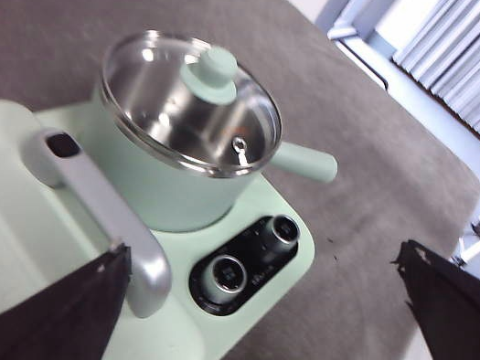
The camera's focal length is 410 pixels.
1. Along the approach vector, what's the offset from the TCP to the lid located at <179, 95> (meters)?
0.22 meters
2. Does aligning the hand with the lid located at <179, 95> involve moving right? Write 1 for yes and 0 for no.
0
